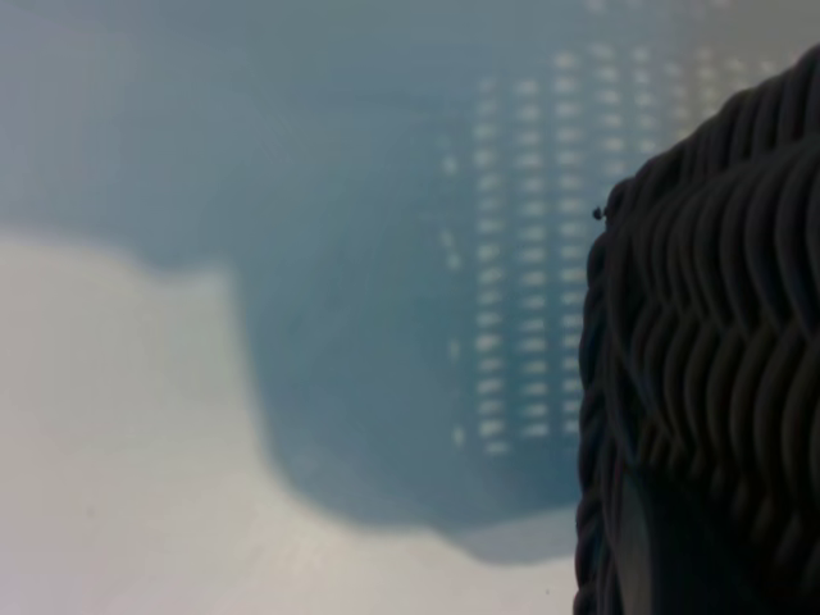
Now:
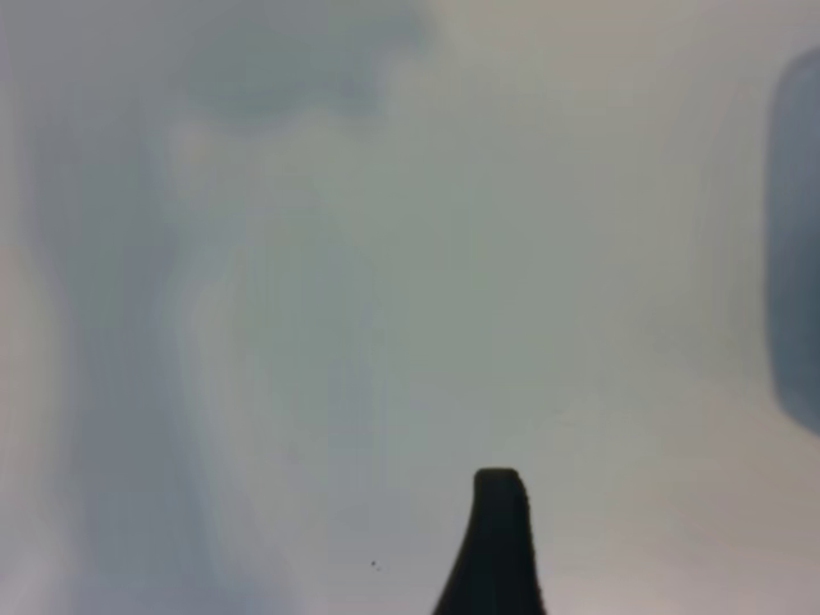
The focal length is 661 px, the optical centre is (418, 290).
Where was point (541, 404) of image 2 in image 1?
out of view
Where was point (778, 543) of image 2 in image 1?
out of view
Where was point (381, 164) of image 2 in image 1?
out of view
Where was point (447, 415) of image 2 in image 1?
out of view
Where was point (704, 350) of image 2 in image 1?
[304, 470]
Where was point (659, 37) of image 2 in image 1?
out of view
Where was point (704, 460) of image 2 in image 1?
out of view
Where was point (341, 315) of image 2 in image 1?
out of view
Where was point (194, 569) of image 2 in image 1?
out of view
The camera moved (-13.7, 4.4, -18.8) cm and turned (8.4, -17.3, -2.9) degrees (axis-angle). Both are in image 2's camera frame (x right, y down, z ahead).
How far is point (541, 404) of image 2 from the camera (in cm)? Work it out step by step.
Match in image 1: out of view, so can't triangulate
Estimated depth ≈ 36.3 cm
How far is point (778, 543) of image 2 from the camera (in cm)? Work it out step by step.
Match in image 1: out of view, so can't triangulate
Estimated depth ≈ 37.5 cm
